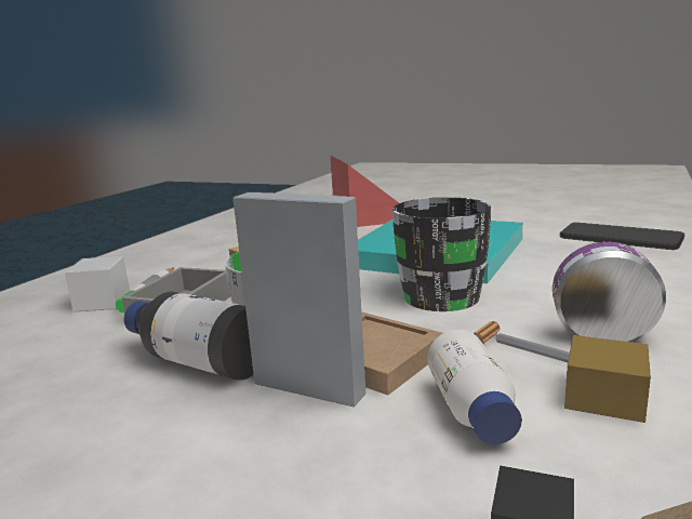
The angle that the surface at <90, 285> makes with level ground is 90°.
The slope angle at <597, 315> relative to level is 90°.
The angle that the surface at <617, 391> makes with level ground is 90°.
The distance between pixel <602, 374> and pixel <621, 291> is 4.4 inches.
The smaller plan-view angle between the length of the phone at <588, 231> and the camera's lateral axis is 35°.
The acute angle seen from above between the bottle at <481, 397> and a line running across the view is 84°.
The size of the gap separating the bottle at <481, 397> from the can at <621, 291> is 3.6 inches.
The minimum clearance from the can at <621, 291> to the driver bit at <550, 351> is 1.0 inches.
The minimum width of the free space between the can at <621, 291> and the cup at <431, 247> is 3.1 inches.
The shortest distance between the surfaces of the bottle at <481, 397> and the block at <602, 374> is 1.6 inches.
